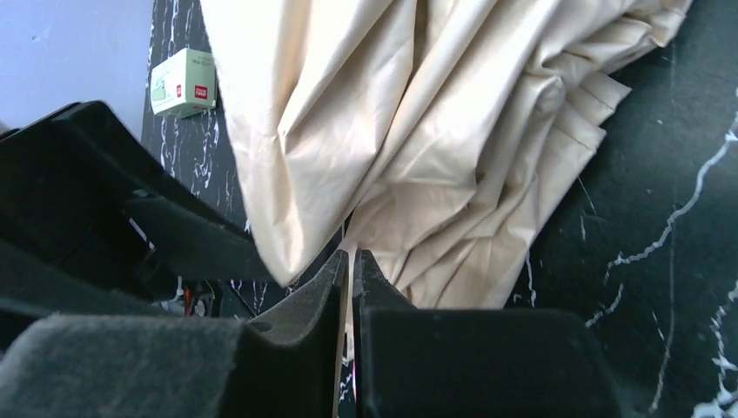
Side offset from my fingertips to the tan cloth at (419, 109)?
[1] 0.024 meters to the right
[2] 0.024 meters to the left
1

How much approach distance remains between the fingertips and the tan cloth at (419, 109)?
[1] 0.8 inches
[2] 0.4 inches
1

